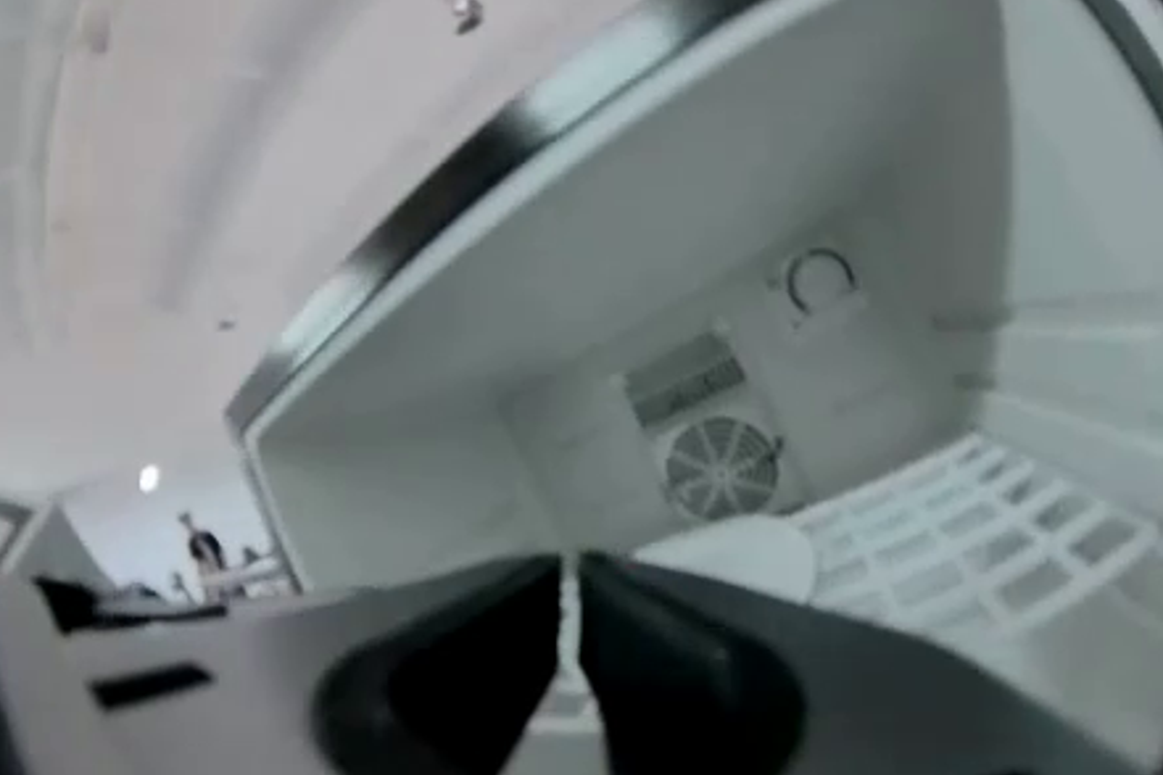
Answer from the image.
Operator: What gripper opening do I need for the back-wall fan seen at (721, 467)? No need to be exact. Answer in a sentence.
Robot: I'd put it at 8 cm.
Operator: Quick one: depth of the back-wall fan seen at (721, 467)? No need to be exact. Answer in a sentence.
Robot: That's 27 cm.
